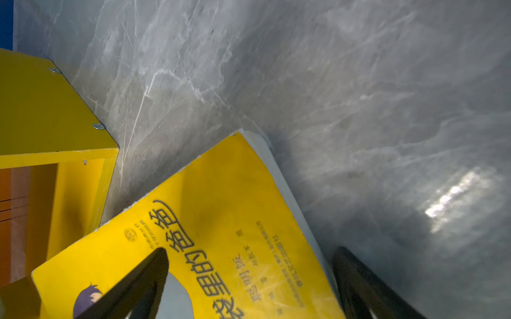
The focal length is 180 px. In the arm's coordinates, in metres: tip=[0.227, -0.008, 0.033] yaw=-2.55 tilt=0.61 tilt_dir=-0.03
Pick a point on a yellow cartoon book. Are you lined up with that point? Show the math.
Yellow cartoon book: at (222, 216)
Going straight down, the gripper lands at: (248, 255)
Gap right in the picture: about -0.015 m
Gap up in the picture: about 0.019 m
Picture right, in the arm's axes = (cos(yaw), sin(yaw)) = (cos(-2.55), sin(-2.55)) = (-0.830, -0.558)
Picture up, in the arm's axes = (-sin(yaw), cos(yaw)) = (0.558, -0.830)
Move = gap right * picture right + gap up * picture up = -0.015 * (-0.830, -0.558) + 0.019 * (0.558, -0.830) = (0.023, -0.007) m
Target = tip + move = (0.227, -0.008) + (0.023, -0.007) = (0.250, -0.015) m
Length of the move = sqrt(0.023^2 + (-0.007)^2) = 0.024 m
Lined up (within 0.02 m)? 0.024 >= 0.02, so no
